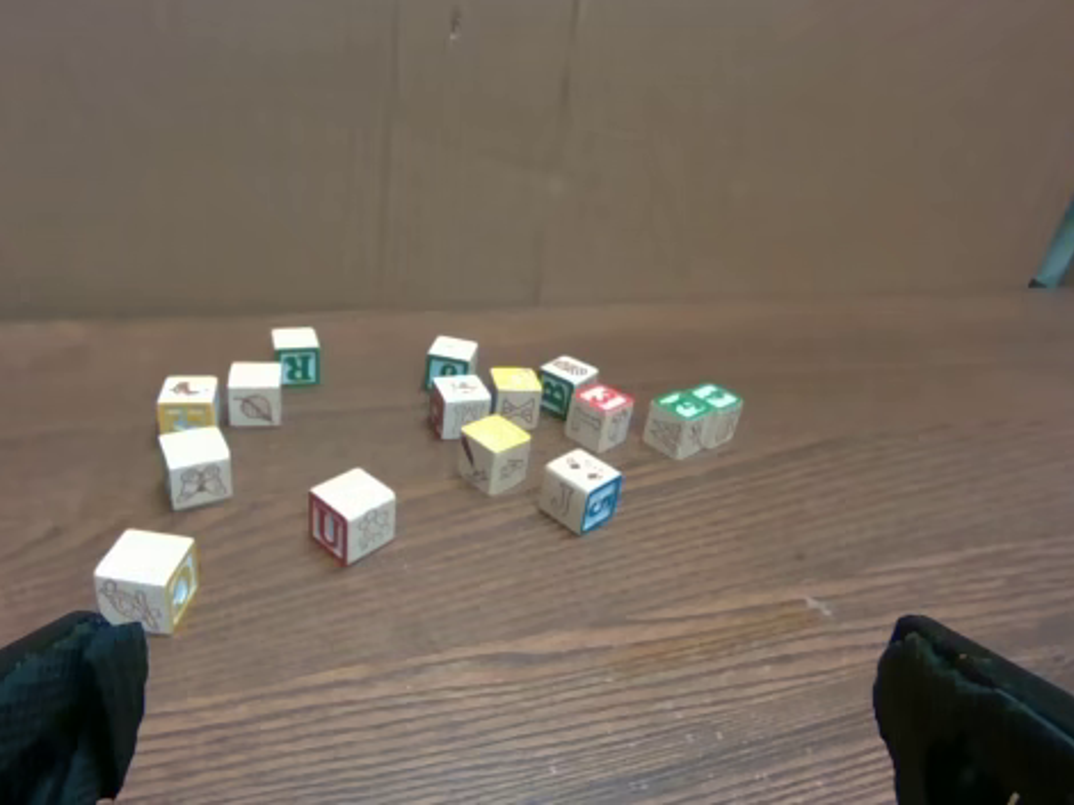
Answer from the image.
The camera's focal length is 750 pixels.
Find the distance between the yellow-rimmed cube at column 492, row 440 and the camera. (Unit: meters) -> 0.415
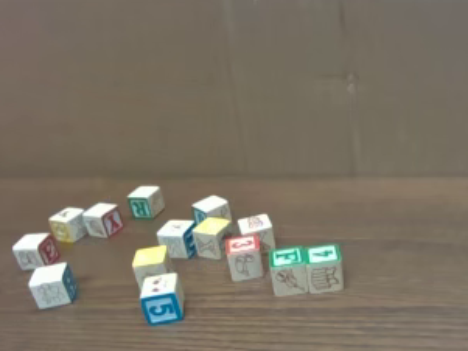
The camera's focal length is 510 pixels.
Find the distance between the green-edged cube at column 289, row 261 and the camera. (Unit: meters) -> 0.428
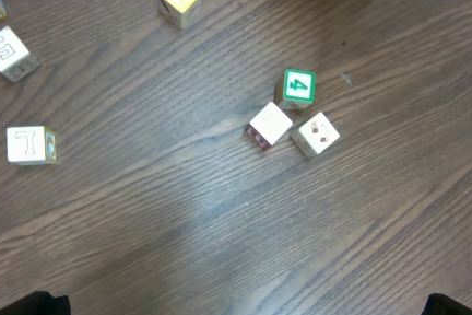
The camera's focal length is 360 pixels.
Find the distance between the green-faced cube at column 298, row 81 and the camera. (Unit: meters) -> 0.336
